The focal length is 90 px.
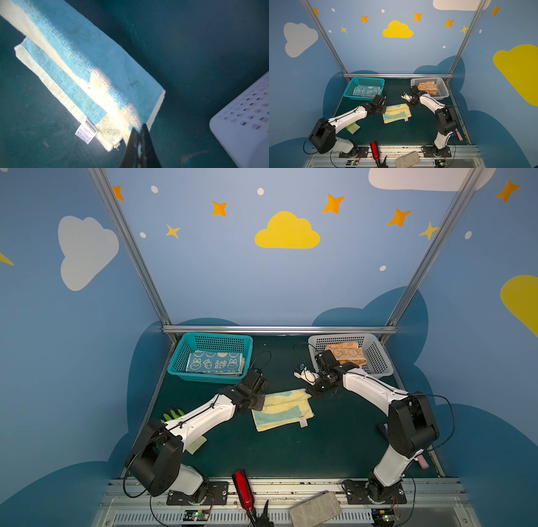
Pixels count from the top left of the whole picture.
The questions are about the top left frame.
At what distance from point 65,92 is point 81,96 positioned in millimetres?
32

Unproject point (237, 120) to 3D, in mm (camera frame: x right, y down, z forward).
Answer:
(131, 50, 121)

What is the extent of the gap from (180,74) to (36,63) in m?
0.27

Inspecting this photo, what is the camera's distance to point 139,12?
17.4cm

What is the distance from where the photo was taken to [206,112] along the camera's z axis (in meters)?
0.17

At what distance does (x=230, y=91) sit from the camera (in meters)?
0.17

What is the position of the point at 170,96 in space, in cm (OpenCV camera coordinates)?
(6.5, 3.0, 17.0)

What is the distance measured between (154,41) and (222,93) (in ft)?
0.48

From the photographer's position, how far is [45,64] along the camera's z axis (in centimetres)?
17.3

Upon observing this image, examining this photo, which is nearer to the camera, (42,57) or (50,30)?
(50,30)

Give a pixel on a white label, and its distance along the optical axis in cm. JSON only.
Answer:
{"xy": [86, 133], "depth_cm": 17.3}

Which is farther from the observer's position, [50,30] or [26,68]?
[26,68]

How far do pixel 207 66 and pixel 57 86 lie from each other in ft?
0.90

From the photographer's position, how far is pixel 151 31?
17.3 cm

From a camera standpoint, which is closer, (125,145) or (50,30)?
(50,30)

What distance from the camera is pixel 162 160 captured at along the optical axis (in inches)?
6.69

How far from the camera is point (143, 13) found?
173 mm

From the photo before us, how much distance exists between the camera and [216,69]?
0.551 ft
